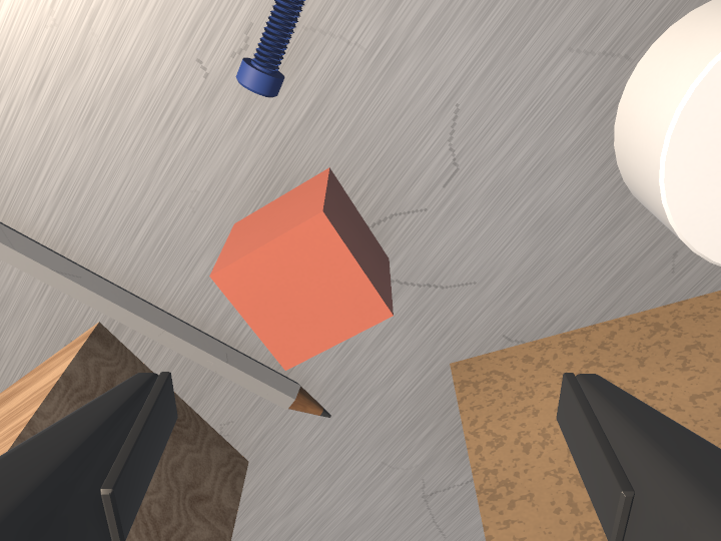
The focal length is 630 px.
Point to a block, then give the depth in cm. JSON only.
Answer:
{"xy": [187, 464], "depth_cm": 16.4}

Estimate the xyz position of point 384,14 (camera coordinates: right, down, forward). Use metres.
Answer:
(0.005, -0.053, 0.131)

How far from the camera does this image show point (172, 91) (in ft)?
0.453

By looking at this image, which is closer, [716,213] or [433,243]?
[716,213]

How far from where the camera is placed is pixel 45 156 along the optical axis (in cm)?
14.5

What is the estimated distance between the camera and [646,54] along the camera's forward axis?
13.3 centimetres

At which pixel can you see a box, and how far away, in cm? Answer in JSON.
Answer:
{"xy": [525, 403], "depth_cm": 14.7}

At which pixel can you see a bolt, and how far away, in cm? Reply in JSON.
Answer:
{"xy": [270, 50], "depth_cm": 12.7}

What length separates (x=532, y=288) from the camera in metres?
0.160

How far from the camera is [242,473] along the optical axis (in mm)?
181

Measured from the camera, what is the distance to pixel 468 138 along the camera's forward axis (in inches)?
5.61

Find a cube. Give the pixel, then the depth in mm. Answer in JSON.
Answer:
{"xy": [305, 272], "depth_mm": 127}

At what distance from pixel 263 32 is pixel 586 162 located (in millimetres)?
77

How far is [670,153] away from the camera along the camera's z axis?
0.385ft

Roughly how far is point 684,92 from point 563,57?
2.9cm

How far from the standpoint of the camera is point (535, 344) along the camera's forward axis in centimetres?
16.4

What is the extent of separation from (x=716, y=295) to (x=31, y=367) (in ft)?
0.588

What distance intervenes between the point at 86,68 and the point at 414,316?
95mm

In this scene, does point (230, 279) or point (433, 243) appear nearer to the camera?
point (230, 279)

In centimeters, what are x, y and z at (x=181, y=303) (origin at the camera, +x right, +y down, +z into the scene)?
(-4.6, 0.8, 16.2)

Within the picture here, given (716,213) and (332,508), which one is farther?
(332,508)

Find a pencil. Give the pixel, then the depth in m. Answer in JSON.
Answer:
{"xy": [152, 322], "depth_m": 0.156}
